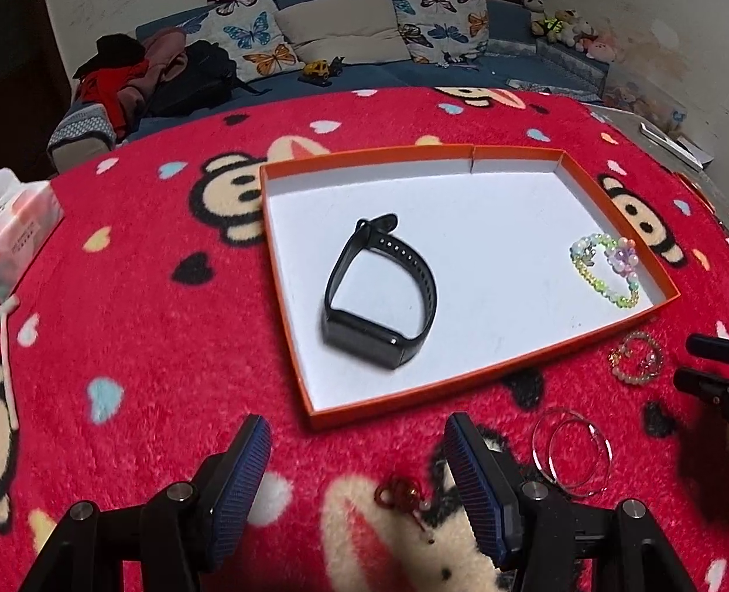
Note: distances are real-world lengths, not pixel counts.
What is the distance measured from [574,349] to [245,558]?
22.6cm

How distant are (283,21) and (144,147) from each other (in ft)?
4.67

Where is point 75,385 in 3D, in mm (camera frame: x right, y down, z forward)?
(-194, 56, 178)

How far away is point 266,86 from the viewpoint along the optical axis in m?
1.24

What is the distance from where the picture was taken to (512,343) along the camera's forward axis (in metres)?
0.21

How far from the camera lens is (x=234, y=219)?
26.7 cm

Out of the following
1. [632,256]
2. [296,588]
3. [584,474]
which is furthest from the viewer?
[632,256]

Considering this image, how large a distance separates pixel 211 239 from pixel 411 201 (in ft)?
0.52

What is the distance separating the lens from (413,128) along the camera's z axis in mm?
362

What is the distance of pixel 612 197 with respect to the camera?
324mm

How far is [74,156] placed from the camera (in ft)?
2.66

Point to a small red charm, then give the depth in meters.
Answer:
[403, 496], 0.157 meters

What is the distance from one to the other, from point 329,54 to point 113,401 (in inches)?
65.53

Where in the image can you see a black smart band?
(382, 294)

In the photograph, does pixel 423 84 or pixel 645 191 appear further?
pixel 423 84

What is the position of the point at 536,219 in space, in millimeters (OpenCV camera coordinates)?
(150, -69, 285)

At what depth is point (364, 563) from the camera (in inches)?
5.36

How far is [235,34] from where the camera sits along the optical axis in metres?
1.20
